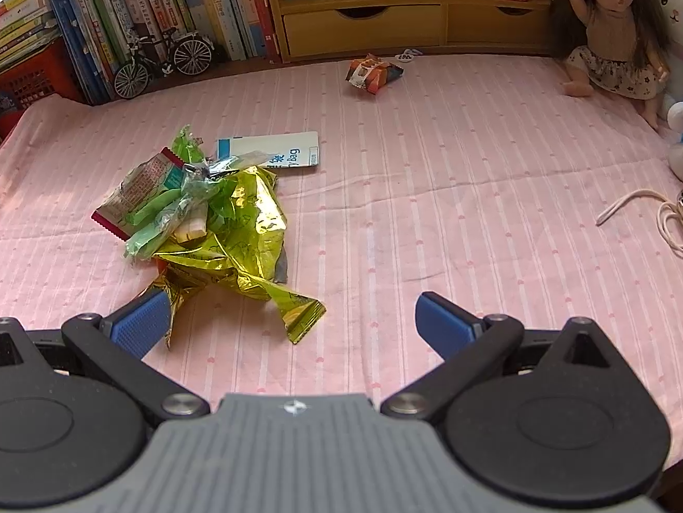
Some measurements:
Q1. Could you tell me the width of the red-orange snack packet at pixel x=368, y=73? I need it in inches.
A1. ~2.2in

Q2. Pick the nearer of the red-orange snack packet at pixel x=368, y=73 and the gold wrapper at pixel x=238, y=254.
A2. The gold wrapper

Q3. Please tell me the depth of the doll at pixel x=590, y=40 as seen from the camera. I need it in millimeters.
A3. ~419mm

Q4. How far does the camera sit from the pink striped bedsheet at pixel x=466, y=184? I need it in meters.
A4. ~0.371m

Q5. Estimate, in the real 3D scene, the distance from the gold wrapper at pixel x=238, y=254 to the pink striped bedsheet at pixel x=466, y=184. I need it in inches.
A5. ~9.3in

